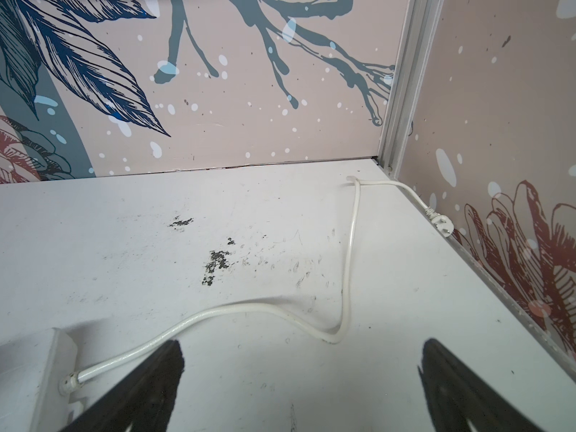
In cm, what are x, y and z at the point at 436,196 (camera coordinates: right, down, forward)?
(25.1, -3.1, 39.4)

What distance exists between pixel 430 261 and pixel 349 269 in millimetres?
99

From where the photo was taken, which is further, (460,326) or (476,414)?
(460,326)

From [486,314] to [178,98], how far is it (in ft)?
1.654

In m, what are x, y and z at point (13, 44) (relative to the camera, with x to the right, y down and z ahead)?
(-0.383, -0.225, 0.360)

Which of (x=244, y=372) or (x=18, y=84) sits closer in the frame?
(x=244, y=372)

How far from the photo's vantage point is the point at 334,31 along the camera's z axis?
1.277 ft

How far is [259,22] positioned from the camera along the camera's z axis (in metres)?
0.374

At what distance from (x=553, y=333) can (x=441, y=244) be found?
131 millimetres

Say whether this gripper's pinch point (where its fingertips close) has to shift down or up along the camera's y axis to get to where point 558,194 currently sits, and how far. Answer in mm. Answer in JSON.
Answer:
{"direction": "up", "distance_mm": 69}

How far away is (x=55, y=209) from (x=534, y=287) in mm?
611

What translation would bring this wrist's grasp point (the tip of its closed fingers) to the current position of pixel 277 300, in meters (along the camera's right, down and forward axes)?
(-0.014, 0.028, 0.143)

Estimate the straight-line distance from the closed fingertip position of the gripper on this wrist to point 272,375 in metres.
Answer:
0.116

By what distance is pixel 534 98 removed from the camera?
0.747 feet

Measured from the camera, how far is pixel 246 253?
287mm

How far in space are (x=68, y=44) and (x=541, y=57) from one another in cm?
58.9

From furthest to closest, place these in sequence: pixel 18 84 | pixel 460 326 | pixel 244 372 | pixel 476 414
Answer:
1. pixel 18 84
2. pixel 460 326
3. pixel 244 372
4. pixel 476 414

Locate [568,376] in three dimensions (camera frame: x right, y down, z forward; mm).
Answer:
(221, 118, 179)

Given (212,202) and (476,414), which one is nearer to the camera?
(476,414)

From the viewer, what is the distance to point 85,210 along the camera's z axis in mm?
355

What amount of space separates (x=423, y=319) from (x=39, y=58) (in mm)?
594

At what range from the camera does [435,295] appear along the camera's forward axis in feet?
0.779

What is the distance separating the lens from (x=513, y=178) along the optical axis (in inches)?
10.22

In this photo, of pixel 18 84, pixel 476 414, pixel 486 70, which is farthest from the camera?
pixel 18 84

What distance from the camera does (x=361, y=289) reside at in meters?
0.245

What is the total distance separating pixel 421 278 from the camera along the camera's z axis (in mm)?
253

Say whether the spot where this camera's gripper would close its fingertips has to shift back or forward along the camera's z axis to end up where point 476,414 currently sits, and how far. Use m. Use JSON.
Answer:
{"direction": "back", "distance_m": 0.032}
